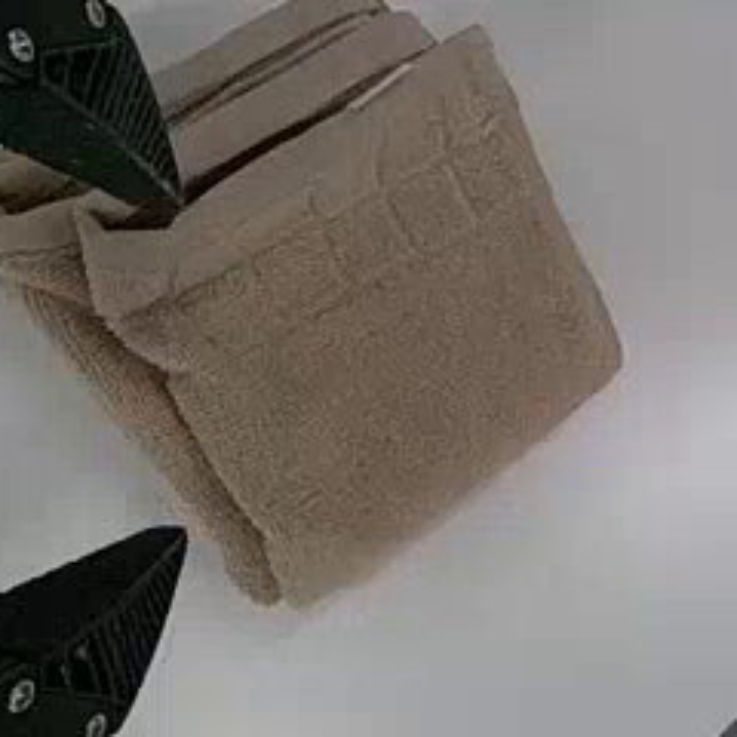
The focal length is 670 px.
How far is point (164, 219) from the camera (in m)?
0.218
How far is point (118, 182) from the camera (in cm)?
16.8
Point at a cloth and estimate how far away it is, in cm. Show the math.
Location: (336, 342)
Opposite edges: (166, 70), (488, 474)
Size in the image = √((488 − 166)² + (474 − 70)²) = 517 px
Physical size ≈ 19.4 cm
Depth = focal length × physical size ÷ size in the image = 670 × 19.4 ÷ 517 = 25.1 cm
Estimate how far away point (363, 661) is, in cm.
30.5
